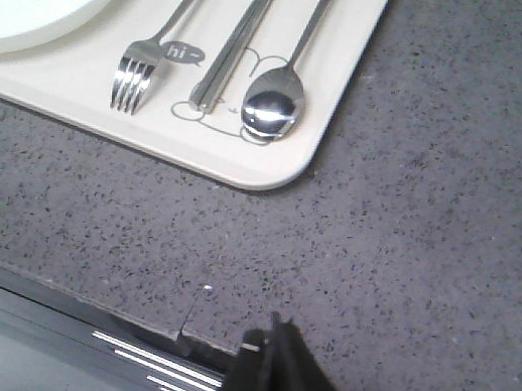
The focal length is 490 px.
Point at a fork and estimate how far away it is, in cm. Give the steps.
Pixel: (141, 57)
Edges: (132, 43), (160, 58)
Size in the image = √((160 − 132)² + (58 − 43)²) = 32 px
Physical size ≈ 2.0 cm
Depth = focal length × physical size / size in the image = 490 × 2.0 / 32 = 30.6 cm
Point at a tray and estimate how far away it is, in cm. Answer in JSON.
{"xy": [60, 78], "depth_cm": 32.4}
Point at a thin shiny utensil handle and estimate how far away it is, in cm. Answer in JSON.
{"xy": [204, 98], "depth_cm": 30.9}
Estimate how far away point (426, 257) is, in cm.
26.6
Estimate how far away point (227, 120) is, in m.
0.308
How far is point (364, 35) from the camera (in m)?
0.331
